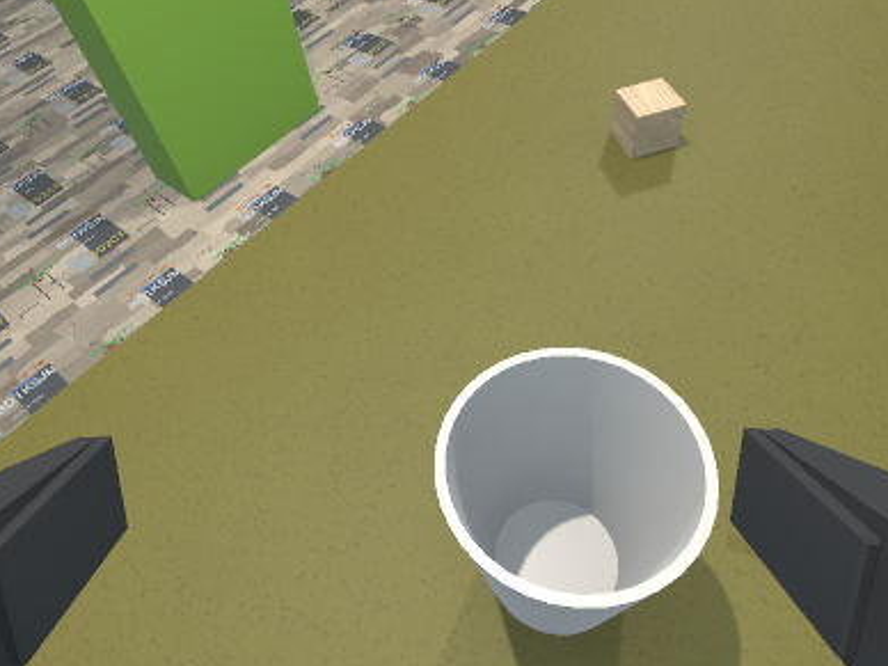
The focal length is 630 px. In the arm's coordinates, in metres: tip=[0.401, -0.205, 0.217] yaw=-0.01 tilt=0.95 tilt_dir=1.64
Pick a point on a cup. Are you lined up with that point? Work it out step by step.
Cup: at (575, 484)
Where the gripper would land if it went straight down: (478, 653)
Error right in the image ~ 0.042 m
Error up in the image ~ 0.054 m
Image right, in the arm's axes = (cos(yaw), sin(yaw)) = (cos(-0.01), sin(-0.01)) = (1.000, -0.010)
Image up, in the arm's axes = (-sin(yaw), cos(yaw)) = (0.010, 1.000)
Move = error right * image right + error up * image up = 0.042 * (1.000, -0.010) + 0.054 * (0.010, 1.000) = (0.043, 0.054) m
Goal = tip + move = (0.401, -0.205) + (0.043, 0.054) = (0.444, -0.151) m
Length of the move = sqrt(0.043**2 + 0.054**2) = 0.069 m
Lined up (within 0.02 m)? 0.069 >= 0.02, so no
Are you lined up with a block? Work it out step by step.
Block: at (646, 117)
Where the gripper would land if it went straight down: (478, 653)
Error right in the image ~ 0.113 m
Error up in the image ~ 0.264 m
Image right, in the arm's axes = (cos(yaw), sin(yaw)) = (cos(-0.01), sin(-0.01)) = (1.000, -0.010)
Image up, in the arm's axes = (-sin(yaw), cos(yaw)) = (0.010, 1.000)
Move = error right * image right + error up * image up = 0.113 * (1.000, -0.010) + 0.264 * (0.010, 1.000) = (0.116, 0.263) m
Goal = tip + move = (0.401, -0.205) + (0.116, 0.263) = (0.517, 0.058) m
Length of the move = sqrt(0.116**2 + 0.263**2) = 0.287 m
Lined up (within 0.02 m)? 0.287 >= 0.02, so no
